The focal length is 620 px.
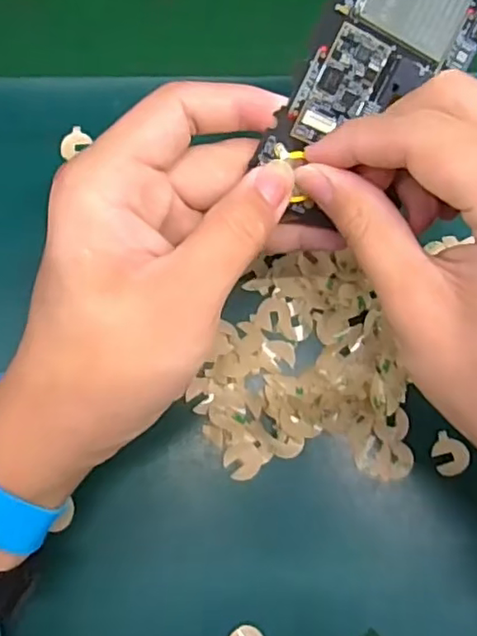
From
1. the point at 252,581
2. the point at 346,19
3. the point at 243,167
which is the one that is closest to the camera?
the point at 346,19

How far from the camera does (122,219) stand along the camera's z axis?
20.3 cm

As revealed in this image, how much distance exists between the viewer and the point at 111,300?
198mm

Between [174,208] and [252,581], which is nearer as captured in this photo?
[174,208]

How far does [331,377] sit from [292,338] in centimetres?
2.7

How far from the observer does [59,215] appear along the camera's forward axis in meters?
0.203

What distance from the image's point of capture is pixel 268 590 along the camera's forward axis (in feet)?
0.967

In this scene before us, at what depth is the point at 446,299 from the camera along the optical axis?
0.641ft

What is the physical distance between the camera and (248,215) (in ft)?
0.695

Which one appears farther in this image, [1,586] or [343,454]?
[343,454]

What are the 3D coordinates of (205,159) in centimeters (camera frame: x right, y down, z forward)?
(-1.2, -6.0, 22.7)

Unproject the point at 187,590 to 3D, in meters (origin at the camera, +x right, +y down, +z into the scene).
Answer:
(-0.022, 0.121, 0.296)

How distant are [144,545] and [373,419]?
0.122 metres

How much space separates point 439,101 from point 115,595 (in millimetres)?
252

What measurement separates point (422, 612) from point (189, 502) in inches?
4.58

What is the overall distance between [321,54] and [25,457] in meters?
0.173

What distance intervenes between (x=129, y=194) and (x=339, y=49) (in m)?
0.091

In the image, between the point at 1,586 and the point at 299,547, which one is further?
the point at 299,547

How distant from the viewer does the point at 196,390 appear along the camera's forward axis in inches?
12.21

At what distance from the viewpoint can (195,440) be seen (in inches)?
12.07

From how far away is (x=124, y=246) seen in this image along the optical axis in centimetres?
20.3

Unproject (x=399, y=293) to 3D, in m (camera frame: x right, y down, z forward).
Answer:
(0.054, -0.009, 0.205)

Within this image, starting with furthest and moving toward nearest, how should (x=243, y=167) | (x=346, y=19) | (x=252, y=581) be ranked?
(x=252, y=581)
(x=243, y=167)
(x=346, y=19)
